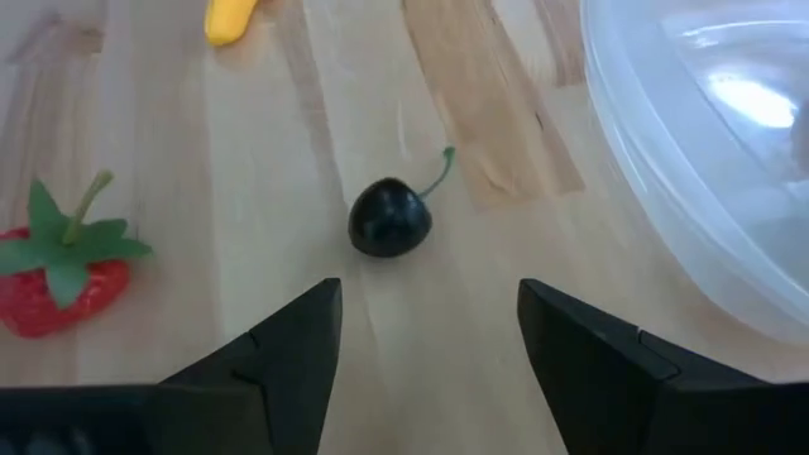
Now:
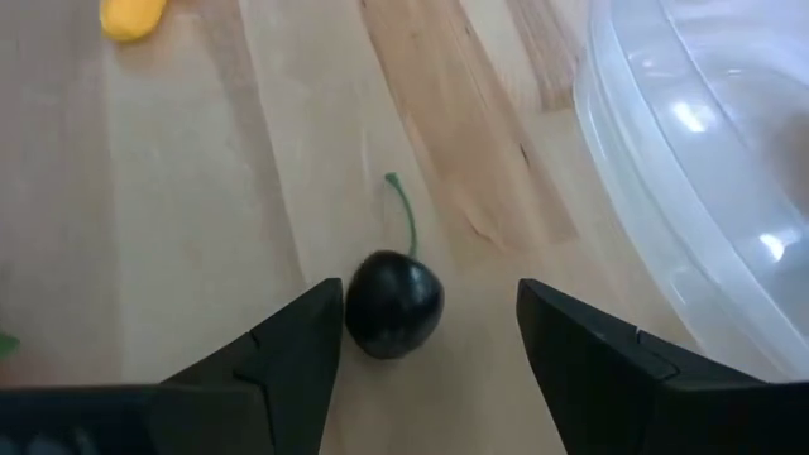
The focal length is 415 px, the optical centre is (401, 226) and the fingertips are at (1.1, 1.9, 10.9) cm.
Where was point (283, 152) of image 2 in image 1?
[336, 124]
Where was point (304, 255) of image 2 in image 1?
[348, 200]
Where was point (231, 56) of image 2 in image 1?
[298, 52]
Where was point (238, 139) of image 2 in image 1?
[301, 115]
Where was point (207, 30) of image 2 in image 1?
[281, 34]
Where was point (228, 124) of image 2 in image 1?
[294, 103]
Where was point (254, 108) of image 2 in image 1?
[315, 90]
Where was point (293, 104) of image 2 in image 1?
[345, 86]
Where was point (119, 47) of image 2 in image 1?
[216, 49]
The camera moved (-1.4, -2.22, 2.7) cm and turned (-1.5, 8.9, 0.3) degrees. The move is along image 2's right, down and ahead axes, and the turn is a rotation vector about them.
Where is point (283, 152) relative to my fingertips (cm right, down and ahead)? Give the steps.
Same point in image 1: (336, 124)
Lens distortion: small
With the camera's turn undone = (336, 124) rotated by (1.5, -8.9, -0.3) degrees = (266, 109)
Disparity in y = 109 - 152 = -43 px
Pixels from centre = 109 - 226 = -117 px
Depth = (focal length * move down - pixels from centre * move ahead) / disparity = (415 * (-2.22) - (-117) * 2.7) / (-43) = (-921.3 - (-315.9)) / (-43) = -605.4 / (-43) = 14.1 cm
Right of the camera = (x - centre x) * depth / focal length = (283 - 401) * 14.1 / 415 = -4.0 cm
Down from the camera = (y - centre y) * depth / focal length = (152 - 226) * 14.1 / 415 = -2.5 cm
From the fingertips = (right, down, depth) - fingertips = (-4.0, -2.5, 14.1) - (1.1, 1.9, 10.9) = (-5.1, -4.4, 3.2) cm
Would closing now pinch that exact spot? no
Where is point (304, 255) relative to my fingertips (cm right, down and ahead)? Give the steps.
Same point in image 1: (348, 200)
Lens distortion: small
With the camera's turn undone = (348, 200) rotated by (1.5, -8.9, -0.3) degrees = (280, 188)
Disparity in y = 188 - 255 = -67 px
Pixels from centre = 188 - 226 = -38 px
Depth = (focal length * move down - pixels from centre * move ahead) / disparity = (415 * (-2.22) - (-38) * 2.7) / (-67) = (-921.3 - (-102.6)) / (-67) = -818.7 / (-67) = 12.2 cm
Right of the camera = (x - centre x) * depth / focal length = (304 - 401) * 12.2 / 415 = -2.9 cm
Down from the camera = (y - centre y) * depth / focal length = (255 - 226) * 12.2 / 415 = 0.9 cm
From the fingertips = (right, down, depth) - fingertips = (-2.9, 0.9, 12.2) - (1.1, 1.9, 10.9) = (-4.0, -1.0, 1.3) cm
Would closing now pinch that exact spot? no
